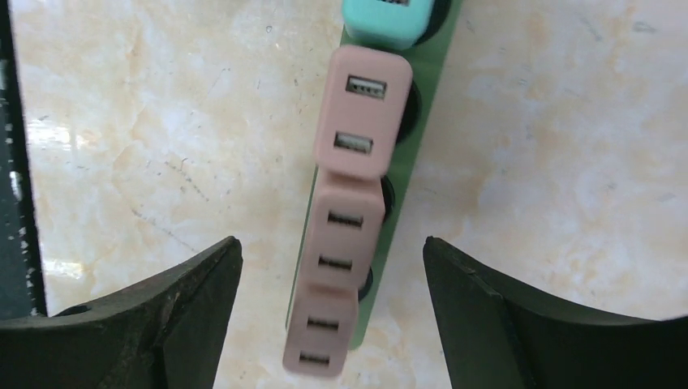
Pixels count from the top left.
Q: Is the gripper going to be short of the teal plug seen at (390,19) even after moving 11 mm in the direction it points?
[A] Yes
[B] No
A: [A]
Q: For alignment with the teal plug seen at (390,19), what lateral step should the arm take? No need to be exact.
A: 17 mm to the right
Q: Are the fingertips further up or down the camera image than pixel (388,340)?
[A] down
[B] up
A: [B]
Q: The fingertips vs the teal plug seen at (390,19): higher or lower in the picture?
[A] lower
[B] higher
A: [A]
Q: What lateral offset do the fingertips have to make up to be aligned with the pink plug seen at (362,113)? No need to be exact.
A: 10 mm to the right
